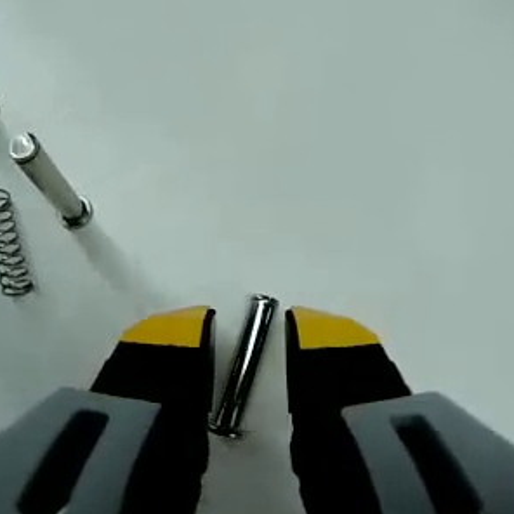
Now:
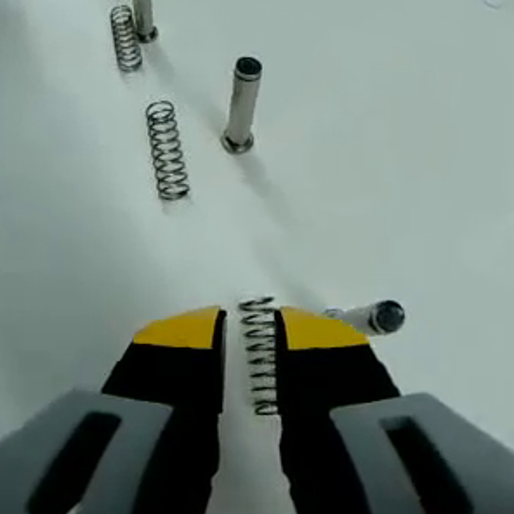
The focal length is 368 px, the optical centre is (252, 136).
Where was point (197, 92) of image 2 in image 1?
hidden
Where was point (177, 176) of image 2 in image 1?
[19, 270]
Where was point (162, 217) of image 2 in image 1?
[19, 313]
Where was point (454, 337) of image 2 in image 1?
hidden
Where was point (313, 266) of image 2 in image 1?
hidden
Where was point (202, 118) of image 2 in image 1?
[42, 195]
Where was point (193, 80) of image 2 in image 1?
hidden
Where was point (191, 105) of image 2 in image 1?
[31, 181]
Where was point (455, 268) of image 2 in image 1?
[371, 302]
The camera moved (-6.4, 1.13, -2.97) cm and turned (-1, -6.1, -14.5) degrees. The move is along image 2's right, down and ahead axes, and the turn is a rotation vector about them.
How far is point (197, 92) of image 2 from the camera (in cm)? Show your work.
Match in image 1: hidden, so can't triangulate
Estimated depth ≈ 21.2 cm
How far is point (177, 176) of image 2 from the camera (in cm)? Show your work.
Match in image 1: (19, 270)
Lens distortion: too large to triangulate
Estimated depth ≈ 18.2 cm
